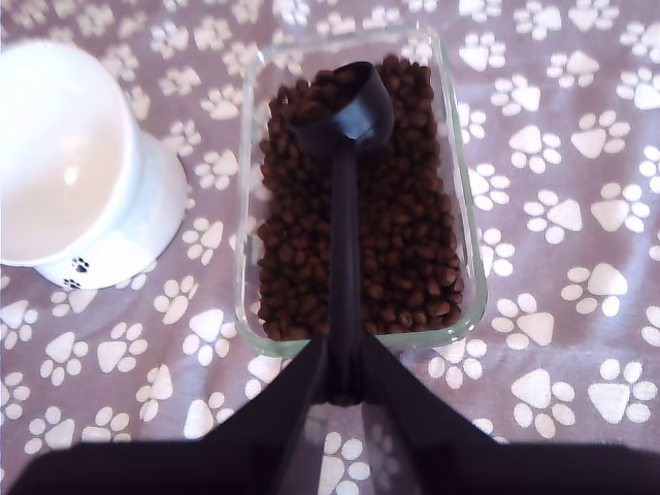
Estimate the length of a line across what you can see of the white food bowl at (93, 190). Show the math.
Real size ≈ 14.1 cm
Opposite edges: (93, 58), (93, 288)
Apparent size = 288 - 58 = 230 px
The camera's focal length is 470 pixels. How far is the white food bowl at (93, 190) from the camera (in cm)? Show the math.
Depth = focal length * real size / apparent size = 470 * 14.1 / 230 = 28.8 cm
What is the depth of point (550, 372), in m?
0.24
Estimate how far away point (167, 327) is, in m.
0.29
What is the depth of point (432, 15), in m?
0.35
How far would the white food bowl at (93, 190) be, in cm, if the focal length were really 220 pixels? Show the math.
Depth = focal length * real size / apparent size = 220 * 14.1 / 230 = 13.5 cm
